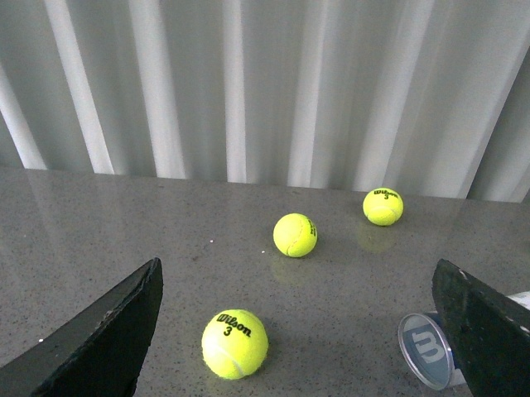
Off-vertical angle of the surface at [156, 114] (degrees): 7
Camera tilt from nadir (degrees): 60
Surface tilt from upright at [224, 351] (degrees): 38
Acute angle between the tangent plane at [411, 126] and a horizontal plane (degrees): 89
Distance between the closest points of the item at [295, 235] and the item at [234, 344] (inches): 6.2
